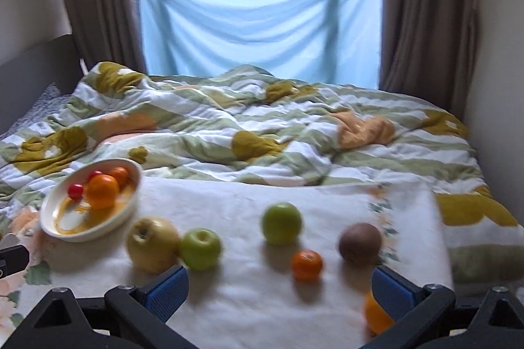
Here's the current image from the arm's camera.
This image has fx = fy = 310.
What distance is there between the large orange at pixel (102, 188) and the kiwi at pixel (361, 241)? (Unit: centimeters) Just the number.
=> 36.7
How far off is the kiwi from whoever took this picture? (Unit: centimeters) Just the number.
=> 32.9
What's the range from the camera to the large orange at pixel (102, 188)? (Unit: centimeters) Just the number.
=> 40.2
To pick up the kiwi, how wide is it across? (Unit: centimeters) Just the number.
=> 4.8
